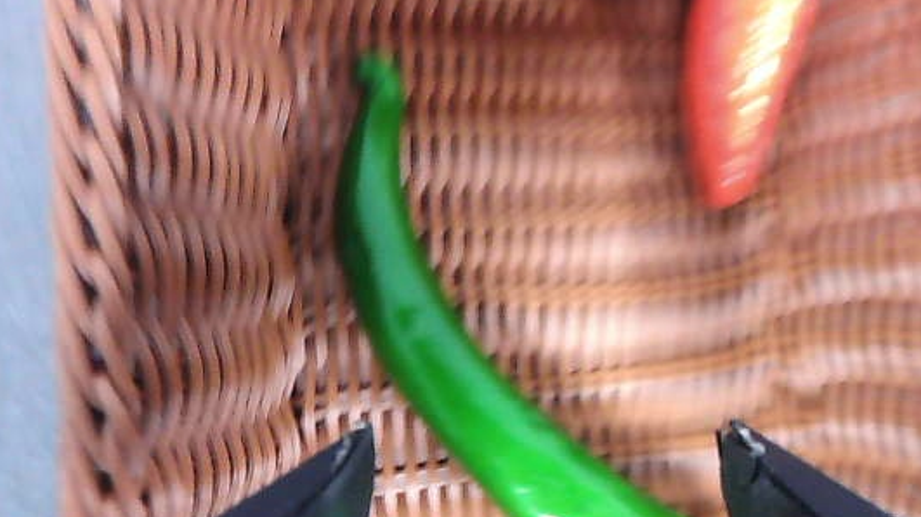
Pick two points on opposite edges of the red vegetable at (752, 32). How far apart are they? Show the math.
Real size ≈ 3.0 cm
Opposite edges: (688, 16), (803, 45)
Size in the image = sqrt((803 - 688)^2 + (45 - 16)^2) = 119 px
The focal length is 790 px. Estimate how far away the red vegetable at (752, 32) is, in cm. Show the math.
Depth = focal length * real size / size in the image = 790 * 3.0 / 119 = 19.9 cm
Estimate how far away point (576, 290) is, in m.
0.214
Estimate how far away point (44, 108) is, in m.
0.204
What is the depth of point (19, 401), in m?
0.198
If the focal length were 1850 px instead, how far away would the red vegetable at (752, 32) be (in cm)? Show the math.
Depth = focal length * real size / size in the image = 1850 * 3.0 / 119 = 46.6 cm
